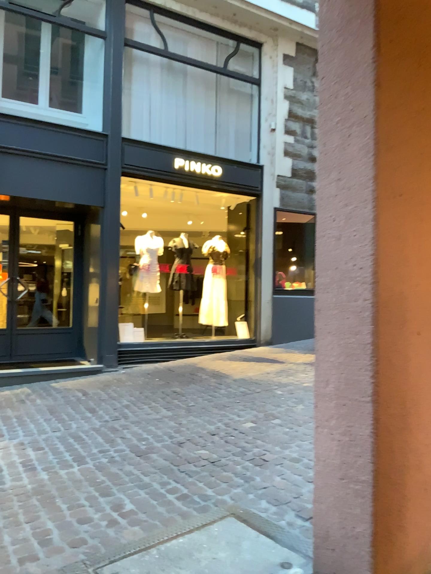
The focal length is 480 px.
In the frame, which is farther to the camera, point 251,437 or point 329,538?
point 251,437

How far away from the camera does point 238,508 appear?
2496mm

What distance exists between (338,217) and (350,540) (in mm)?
1204

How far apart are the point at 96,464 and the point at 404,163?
265 cm

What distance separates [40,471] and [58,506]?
61 centimetres

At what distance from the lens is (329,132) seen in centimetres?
190

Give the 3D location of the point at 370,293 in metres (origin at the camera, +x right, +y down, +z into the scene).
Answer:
(0.56, 0.05, 1.73)

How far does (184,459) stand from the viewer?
3.21 metres

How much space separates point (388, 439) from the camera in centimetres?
175

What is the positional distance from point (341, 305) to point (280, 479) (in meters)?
1.46

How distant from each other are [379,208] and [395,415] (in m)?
0.76

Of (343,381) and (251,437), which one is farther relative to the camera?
(251,437)

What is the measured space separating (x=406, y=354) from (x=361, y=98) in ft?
3.15

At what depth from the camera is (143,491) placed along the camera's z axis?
2.76m

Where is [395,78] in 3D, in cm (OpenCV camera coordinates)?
(68, -76, 181)

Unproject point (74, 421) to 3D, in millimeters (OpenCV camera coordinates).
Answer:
(-1244, 1248, 4258)

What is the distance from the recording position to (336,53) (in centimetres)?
189

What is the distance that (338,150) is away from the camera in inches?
73.5

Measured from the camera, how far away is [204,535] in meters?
2.26

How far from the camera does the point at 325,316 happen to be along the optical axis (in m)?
1.89
